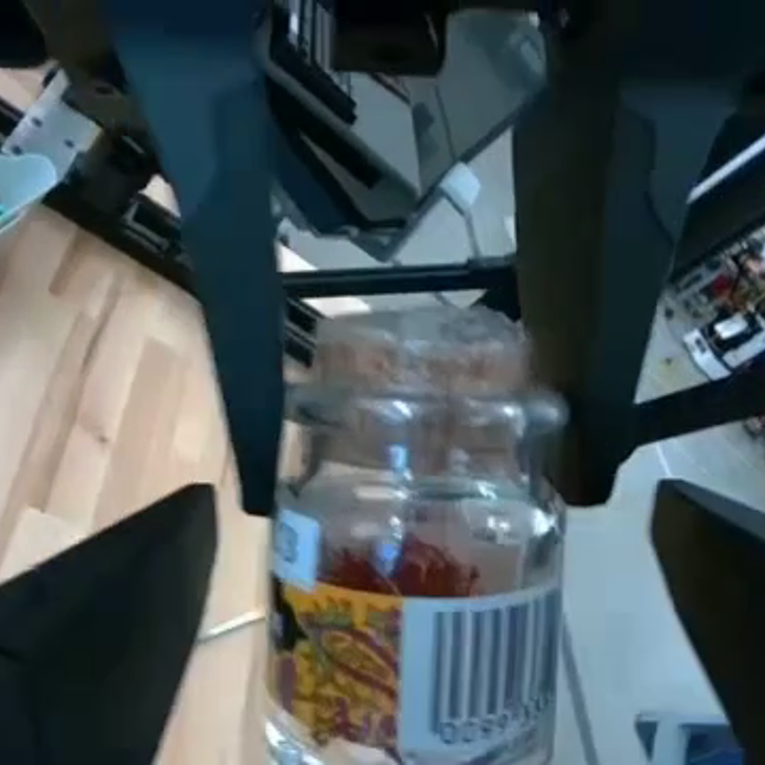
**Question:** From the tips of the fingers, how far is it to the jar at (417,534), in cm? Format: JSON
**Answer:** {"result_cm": 3.4}

